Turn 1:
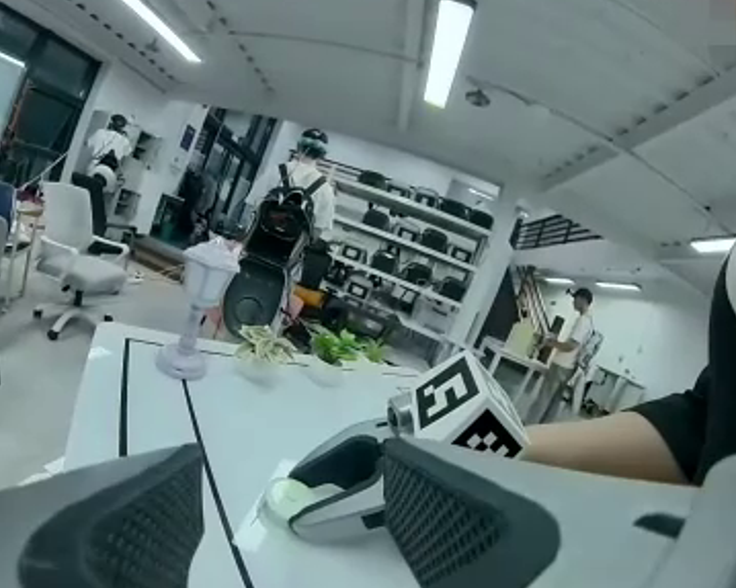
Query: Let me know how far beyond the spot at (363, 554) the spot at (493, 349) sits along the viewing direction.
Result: 3.43m.
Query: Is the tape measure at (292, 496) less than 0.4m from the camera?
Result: Yes.
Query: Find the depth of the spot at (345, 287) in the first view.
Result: 3.75m.
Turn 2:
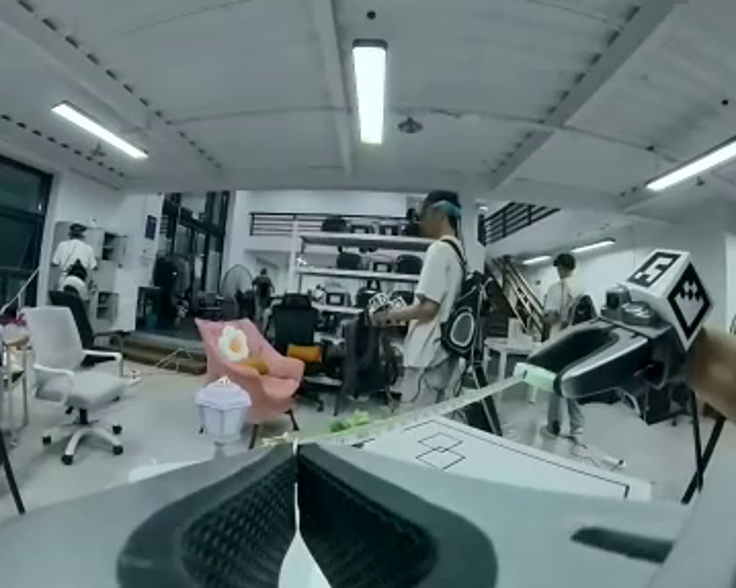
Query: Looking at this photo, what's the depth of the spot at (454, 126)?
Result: 2.97m.
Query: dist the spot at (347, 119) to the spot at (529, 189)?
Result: 2.80m.
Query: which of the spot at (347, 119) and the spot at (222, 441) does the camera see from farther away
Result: The spot at (347, 119).
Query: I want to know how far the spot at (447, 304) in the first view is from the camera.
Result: 3.69m.
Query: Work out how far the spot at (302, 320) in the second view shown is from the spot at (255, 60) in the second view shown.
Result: 2.57m.
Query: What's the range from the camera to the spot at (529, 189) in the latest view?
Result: 4.12m.
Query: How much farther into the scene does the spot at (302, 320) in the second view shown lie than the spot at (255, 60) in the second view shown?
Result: 1.39m.
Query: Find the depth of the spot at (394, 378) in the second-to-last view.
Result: 0.78m.
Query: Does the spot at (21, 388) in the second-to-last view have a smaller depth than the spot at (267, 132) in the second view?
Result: Yes.
